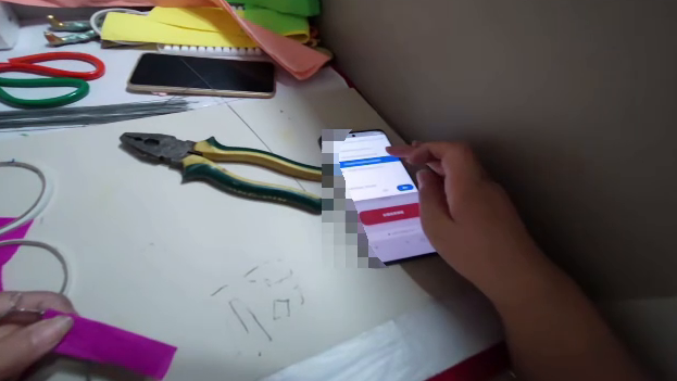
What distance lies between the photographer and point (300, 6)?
0.373m

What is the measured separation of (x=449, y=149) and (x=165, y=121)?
27.5 cm

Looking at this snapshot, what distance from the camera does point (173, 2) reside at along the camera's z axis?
37.9 cm

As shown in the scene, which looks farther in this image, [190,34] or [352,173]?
[190,34]

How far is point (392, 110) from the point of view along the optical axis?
0.396 meters

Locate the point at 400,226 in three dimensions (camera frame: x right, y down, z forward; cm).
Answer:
(5.1, 3.6, 32.0)

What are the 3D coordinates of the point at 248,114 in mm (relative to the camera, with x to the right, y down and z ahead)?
(-98, -107, 347)

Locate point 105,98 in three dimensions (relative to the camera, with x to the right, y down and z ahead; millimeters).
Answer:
(-255, -128, 326)

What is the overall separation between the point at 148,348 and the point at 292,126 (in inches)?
9.76

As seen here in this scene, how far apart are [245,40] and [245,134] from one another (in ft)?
0.685

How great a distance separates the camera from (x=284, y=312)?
0.276 m

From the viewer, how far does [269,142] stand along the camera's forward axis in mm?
333

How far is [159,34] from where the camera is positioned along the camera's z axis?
0.367 metres

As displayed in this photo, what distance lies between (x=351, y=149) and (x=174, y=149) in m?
0.168

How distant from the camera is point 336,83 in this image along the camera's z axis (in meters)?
0.410

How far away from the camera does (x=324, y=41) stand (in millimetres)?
427

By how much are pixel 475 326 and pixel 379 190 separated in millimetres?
139

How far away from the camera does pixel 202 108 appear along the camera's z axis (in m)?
0.342

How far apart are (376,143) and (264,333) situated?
0.223 metres
